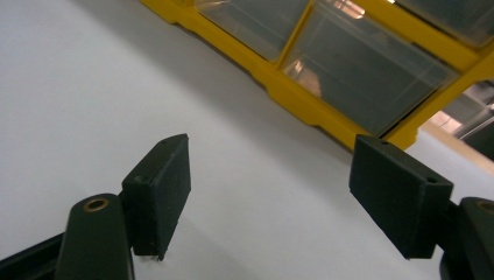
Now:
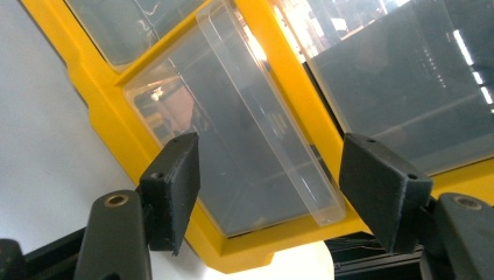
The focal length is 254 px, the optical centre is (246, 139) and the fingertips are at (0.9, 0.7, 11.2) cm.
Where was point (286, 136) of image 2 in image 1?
[388, 42]
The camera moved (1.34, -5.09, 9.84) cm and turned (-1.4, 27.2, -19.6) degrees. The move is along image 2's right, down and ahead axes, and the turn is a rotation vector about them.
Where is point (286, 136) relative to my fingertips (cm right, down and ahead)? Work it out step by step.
Same point in image 1: (388, 42)
Lens distortion: small
With the camera's turn undone = (388, 42) rotated by (1.4, -27.2, 19.6) degrees = (278, 77)
Parallax in y = 77 − 136 = -59 px
Pixels from centre = 77 − 139 = -62 px
Depth = (focal length × move down − pixels from centre × move ahead) / parallax = (254 × (-5.09) − (-62) × 9.84) / (-59) = (-1292.86 − (-610.08)) / (-59) = -682.78 / (-59) = 11.6 cm
Right of the camera = (x − centre x) × depth / focal length = (286 − 246) × 11.6 / 254 = 1.8 cm
Down from the camera = (y − centre y) × depth / focal length = (136 − 139) × 11.6 / 254 = -0.1 cm
Offset = (right, down, depth) − fingertips = (1.8, -0.1, 11.6) − (0.9, 0.7, 11.2) = (0.9, -0.8, 0.4) cm
Between the fingers? yes
